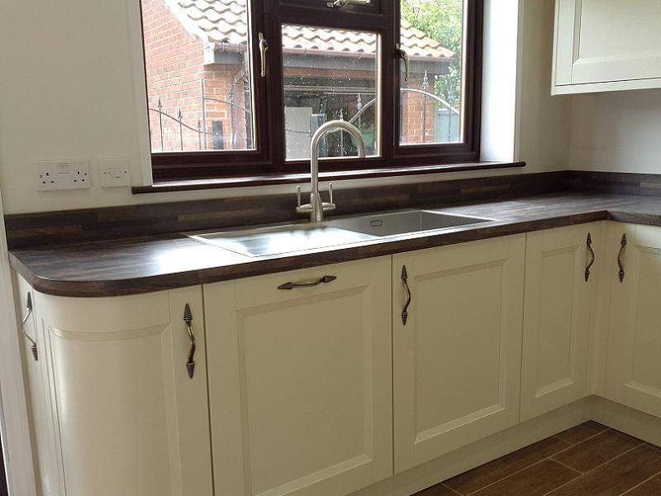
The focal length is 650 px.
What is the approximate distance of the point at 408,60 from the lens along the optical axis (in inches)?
111

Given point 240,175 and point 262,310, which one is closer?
point 262,310

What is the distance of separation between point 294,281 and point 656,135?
199cm

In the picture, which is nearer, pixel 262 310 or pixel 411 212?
pixel 262 310

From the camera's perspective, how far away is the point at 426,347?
6.68 feet

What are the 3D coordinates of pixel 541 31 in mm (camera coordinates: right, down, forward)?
(971, -994, 2971)

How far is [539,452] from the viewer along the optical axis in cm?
243

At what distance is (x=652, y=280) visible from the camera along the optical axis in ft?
7.70

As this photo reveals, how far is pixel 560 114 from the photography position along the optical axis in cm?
314

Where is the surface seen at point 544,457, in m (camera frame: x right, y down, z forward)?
(0.79, 0.78, 2.39)

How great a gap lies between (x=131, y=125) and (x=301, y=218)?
683 mm

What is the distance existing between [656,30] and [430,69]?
921 mm

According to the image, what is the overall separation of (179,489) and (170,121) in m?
1.25

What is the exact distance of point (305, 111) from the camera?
257cm

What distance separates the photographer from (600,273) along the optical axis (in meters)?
2.50

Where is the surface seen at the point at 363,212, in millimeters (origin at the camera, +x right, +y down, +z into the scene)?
(128, -140, 2523)

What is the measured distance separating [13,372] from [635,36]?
249 cm

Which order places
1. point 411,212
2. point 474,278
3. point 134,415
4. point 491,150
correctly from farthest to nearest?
1. point 491,150
2. point 411,212
3. point 474,278
4. point 134,415

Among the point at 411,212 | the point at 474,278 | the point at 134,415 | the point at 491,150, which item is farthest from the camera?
the point at 491,150

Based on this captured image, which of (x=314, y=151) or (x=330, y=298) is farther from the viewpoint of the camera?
(x=314, y=151)

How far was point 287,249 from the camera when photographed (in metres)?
1.94

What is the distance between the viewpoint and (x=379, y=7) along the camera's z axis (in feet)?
8.88

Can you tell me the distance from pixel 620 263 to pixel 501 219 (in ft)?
1.76
